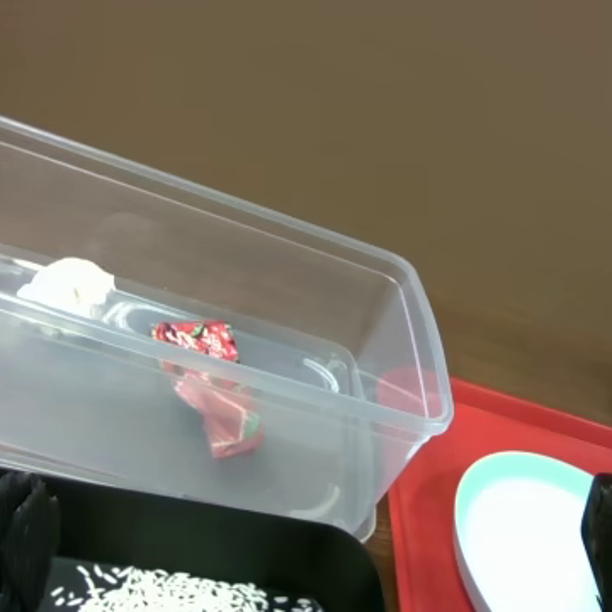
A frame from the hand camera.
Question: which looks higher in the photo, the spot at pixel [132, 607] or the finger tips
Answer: The finger tips are higher in the photo.

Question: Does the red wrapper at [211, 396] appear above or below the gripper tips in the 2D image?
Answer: The red wrapper at [211, 396] appears above the gripper tips in the 2D image.

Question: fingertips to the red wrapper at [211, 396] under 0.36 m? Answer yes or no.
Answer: Yes.

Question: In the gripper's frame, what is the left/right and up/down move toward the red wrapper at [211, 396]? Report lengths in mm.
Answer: Shift 47 mm to the left and 68 mm down.

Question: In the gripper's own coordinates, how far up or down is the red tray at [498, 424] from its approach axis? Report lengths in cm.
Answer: The up/down offset of the red tray at [498, 424] from the tool axis, in gripper coordinates, is 20.9 cm down.

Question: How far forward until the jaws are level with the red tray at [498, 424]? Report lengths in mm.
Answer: Around 289 mm to go.

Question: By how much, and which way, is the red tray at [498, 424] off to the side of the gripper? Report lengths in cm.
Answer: Something like 14.4 cm to the right.

